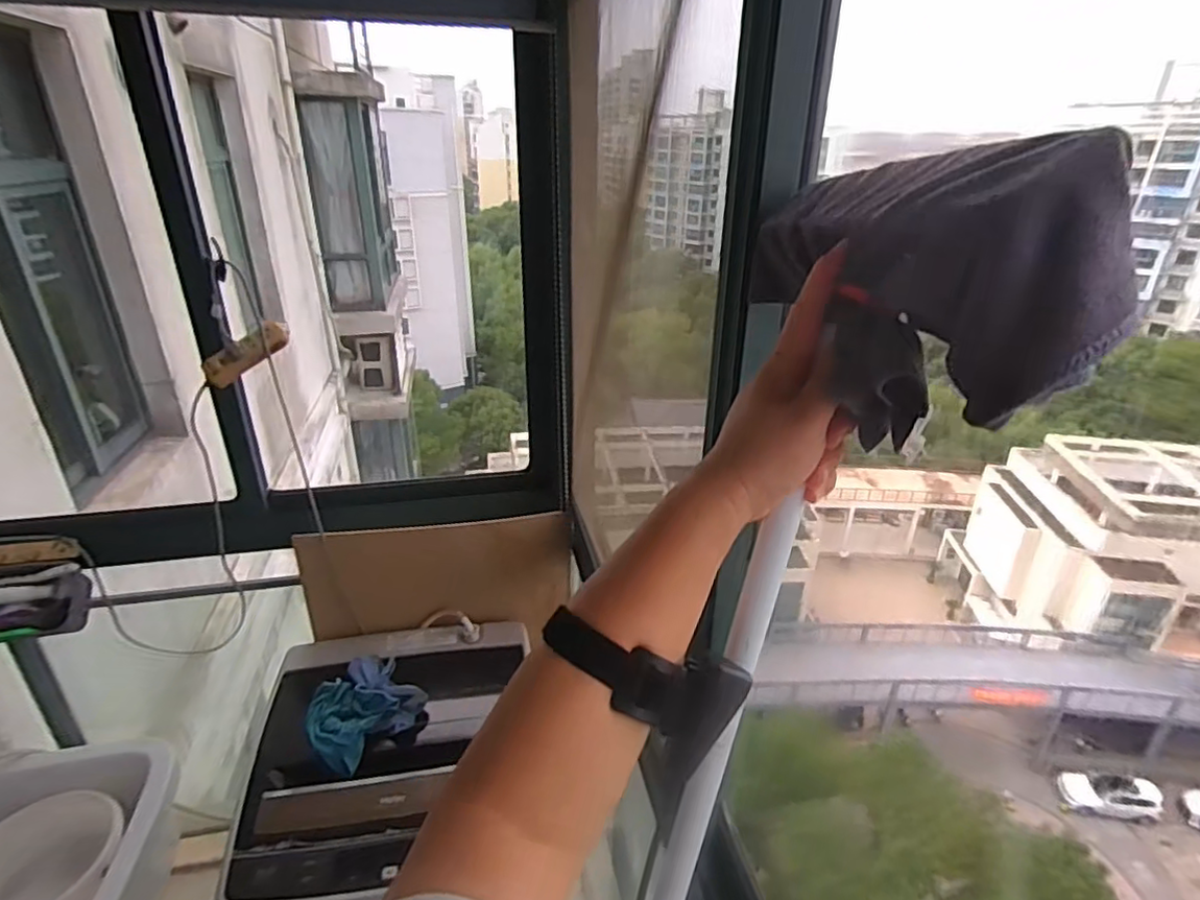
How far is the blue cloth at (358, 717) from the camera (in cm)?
115.0
